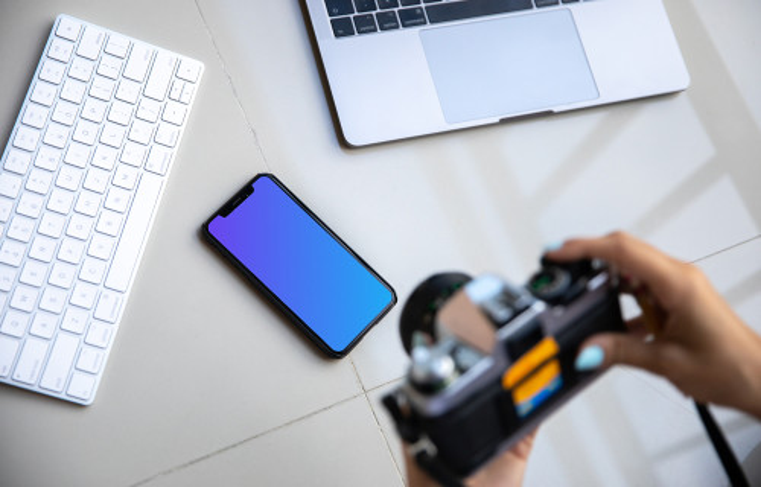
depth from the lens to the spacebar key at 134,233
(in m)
~0.756 meters.
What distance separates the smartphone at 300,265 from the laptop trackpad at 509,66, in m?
~0.248 meters.
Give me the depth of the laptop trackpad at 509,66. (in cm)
~85.0 centimeters.
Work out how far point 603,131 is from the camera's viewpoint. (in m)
~0.873 meters.
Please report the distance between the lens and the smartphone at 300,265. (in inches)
~30.6 inches.
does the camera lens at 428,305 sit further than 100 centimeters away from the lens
No.
